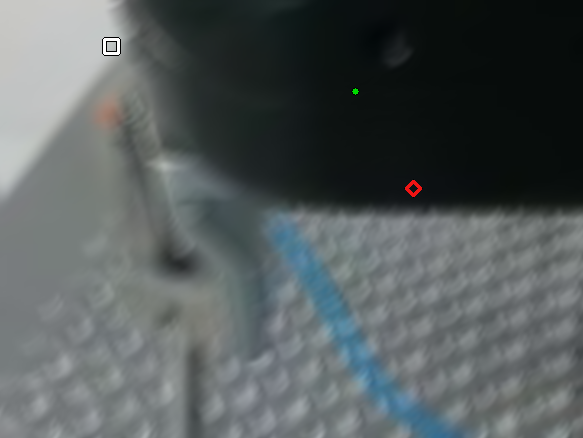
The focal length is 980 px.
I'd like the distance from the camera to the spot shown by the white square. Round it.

Roughly 56 inches from the viewpoint.

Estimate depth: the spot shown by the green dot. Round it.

3 inches.

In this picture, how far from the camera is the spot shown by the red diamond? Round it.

Approximately 4 inches.

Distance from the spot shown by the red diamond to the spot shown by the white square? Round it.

I'd say 54 inches.

